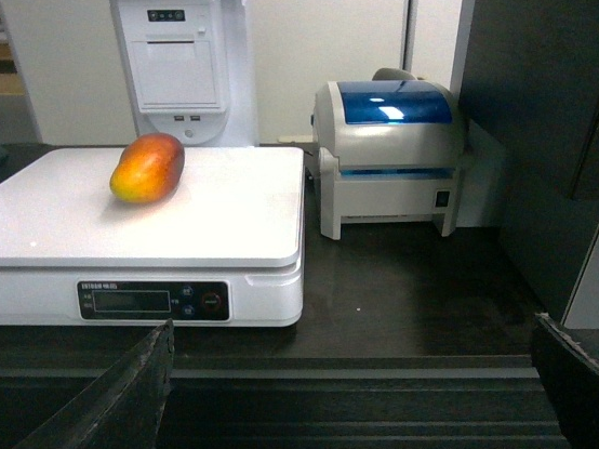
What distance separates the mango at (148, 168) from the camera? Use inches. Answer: 16.9 inches
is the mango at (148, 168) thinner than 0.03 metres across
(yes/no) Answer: No
